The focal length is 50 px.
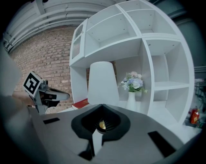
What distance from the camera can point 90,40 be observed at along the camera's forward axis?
40.3 cm

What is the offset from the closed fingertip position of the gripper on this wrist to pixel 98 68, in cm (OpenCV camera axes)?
(-0.9, -10.3, 7.6)

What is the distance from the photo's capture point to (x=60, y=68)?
2.128 ft

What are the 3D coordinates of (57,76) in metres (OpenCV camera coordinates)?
(-0.755, -0.084, 0.638)

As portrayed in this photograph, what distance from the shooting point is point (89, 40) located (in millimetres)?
398

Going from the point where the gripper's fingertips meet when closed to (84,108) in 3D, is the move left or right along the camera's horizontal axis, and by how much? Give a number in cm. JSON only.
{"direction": "left", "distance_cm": 2.8}

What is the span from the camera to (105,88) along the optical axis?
0.176 meters

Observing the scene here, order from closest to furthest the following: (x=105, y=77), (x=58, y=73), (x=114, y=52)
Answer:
(x=105, y=77)
(x=114, y=52)
(x=58, y=73)

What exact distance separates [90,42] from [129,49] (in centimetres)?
38.0

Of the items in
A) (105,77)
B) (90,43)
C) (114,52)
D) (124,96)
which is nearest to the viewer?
(105,77)

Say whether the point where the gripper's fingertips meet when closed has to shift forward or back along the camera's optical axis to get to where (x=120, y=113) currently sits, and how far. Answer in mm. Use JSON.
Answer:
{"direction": "back", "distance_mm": 44}

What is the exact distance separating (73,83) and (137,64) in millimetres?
912

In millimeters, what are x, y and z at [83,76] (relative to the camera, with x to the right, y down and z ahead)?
(-280, -67, 657)

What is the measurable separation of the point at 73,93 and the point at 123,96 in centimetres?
86.2

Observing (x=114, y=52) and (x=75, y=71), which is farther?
(x=75, y=71)

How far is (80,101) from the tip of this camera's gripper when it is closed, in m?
0.582

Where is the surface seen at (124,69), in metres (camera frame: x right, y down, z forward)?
(0.388, -0.212, 0.846)

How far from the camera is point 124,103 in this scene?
1.418 feet

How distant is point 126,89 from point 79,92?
557 mm

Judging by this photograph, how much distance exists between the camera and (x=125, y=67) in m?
0.815

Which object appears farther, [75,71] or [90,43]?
[75,71]

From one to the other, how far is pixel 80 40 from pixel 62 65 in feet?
1.867

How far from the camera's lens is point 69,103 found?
702 millimetres

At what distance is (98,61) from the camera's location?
472 mm

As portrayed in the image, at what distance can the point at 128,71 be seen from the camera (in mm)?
771

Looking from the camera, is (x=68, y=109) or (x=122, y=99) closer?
(x=68, y=109)

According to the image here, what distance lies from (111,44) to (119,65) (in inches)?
29.39
